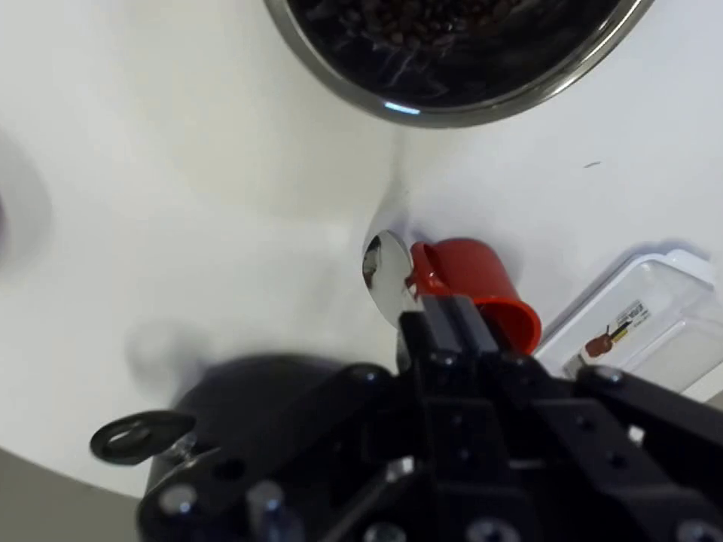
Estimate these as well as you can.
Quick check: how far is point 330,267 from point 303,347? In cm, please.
9.9 centimetres

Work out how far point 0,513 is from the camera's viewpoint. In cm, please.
130.3 centimetres

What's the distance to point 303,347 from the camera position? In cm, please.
51.3 centimetres

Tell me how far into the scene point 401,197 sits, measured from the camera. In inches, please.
16.4 inches

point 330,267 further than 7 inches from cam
Yes

